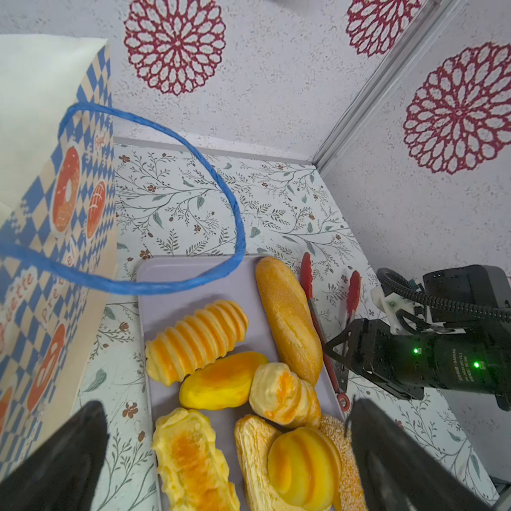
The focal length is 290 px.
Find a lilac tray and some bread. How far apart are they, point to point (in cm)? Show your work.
Lilac tray: at (164, 309), depth ≈ 40.3 cm
Bread: at (283, 297), depth ≈ 43.5 cm
Difference across the image ≈ 17.3 cm
Depth difference = 43.5 − 40.3 = 3.2 cm
Distance = √(difference across the image² + depth difference²) = √(17.3² + 3.2²) = 17.6 cm
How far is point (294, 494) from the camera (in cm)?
28.2
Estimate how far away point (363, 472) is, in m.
0.08
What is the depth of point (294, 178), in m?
0.71
